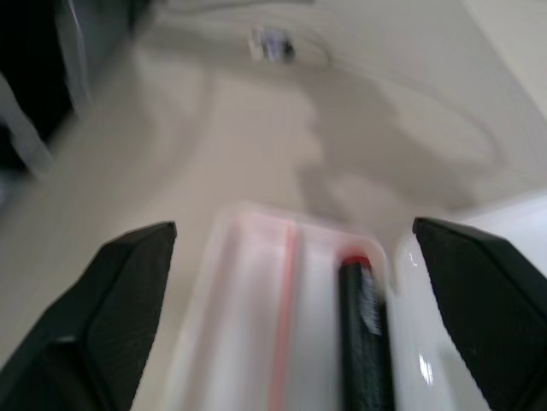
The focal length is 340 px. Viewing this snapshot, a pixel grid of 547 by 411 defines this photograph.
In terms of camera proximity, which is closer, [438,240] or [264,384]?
[438,240]

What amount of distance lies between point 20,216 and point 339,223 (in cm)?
16.1

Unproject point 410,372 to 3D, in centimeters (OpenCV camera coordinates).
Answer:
(5.9, 6.9, 14.0)

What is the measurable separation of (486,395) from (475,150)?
210 millimetres

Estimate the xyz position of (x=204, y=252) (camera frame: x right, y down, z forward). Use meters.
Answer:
(-0.030, 0.022, 0.160)

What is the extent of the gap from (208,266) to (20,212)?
0.10 metres

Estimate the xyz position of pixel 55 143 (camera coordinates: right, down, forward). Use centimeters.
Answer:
(-12.6, -3.7, 19.7)

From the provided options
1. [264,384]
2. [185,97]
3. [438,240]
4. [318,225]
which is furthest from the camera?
[185,97]

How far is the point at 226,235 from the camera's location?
16.8 centimetres

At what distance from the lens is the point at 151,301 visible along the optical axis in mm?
81

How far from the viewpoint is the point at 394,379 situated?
0.14 m

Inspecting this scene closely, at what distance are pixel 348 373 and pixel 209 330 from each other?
0.06m

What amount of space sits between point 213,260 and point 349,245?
0.07m

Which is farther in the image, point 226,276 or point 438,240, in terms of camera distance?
point 226,276

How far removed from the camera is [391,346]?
0.479 ft

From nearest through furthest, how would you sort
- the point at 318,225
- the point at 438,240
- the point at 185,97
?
the point at 438,240 → the point at 318,225 → the point at 185,97

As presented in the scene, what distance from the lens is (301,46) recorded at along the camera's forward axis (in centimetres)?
29.9

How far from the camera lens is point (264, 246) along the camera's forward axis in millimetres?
172

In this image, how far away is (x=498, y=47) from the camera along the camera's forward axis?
0.35 metres

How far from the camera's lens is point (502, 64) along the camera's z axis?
1.064ft

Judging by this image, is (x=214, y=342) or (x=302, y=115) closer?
(x=214, y=342)

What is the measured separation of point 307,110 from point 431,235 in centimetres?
17.2

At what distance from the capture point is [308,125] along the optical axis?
236 millimetres
